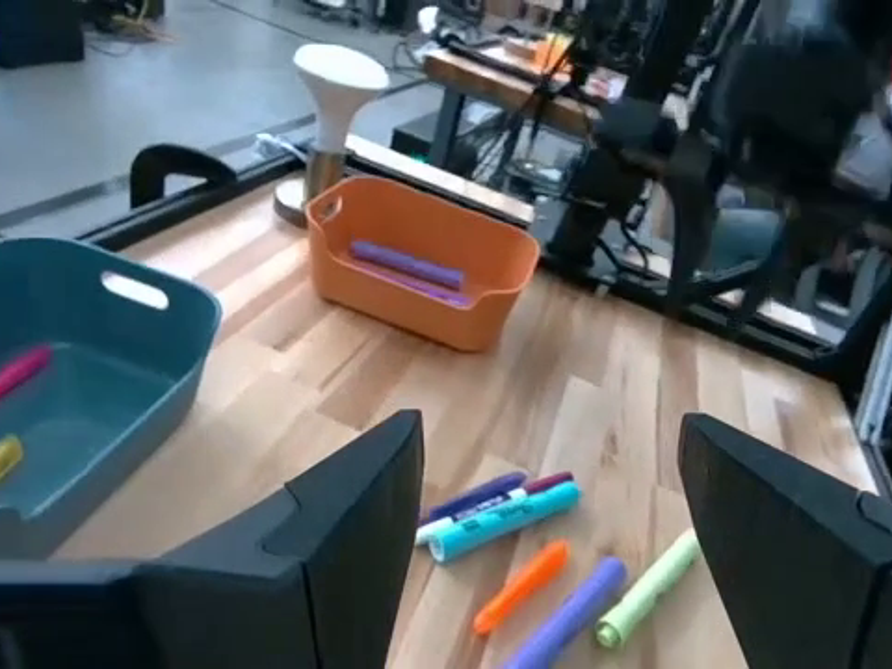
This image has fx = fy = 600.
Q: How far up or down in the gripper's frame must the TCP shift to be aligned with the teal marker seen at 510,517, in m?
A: Down 0.19 m.
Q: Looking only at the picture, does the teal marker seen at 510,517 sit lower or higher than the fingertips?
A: Lower.
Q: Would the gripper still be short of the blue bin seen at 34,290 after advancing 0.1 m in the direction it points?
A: Yes.
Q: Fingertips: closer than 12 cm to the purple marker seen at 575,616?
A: No.
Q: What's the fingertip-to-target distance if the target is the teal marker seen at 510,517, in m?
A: 0.30 m.
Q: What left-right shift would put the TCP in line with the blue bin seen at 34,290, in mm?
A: Left 320 mm.
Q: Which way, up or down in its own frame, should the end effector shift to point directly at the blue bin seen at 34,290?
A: Down.
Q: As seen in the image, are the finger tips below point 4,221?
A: Yes.
